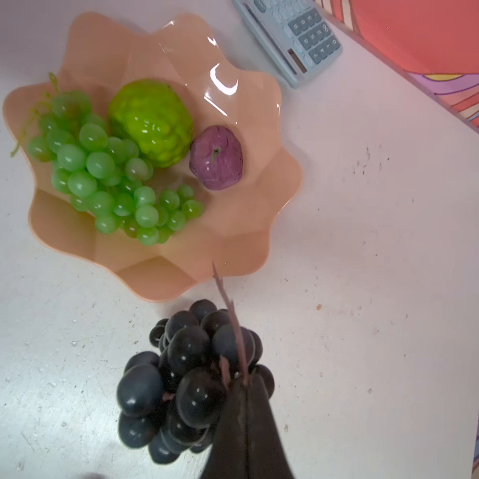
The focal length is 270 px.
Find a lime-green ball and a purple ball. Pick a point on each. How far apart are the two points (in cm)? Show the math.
Lime-green ball: pixel (151, 121), depth ≈ 22.9 cm
Purple ball: pixel (216, 158), depth ≈ 26.0 cm
Offset in the image plane ≈ 5.6 cm
Depth offset = 26.0 - 22.9 = 3.1 cm
Distance = √(offset in the image plane² + depth offset²) = √(5.6² + 3.1²) = 6.4 cm
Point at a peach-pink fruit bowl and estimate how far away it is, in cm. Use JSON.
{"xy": [145, 285], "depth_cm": 22.8}
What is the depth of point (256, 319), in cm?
31.6
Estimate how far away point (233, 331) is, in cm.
11.5
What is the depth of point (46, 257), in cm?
25.9
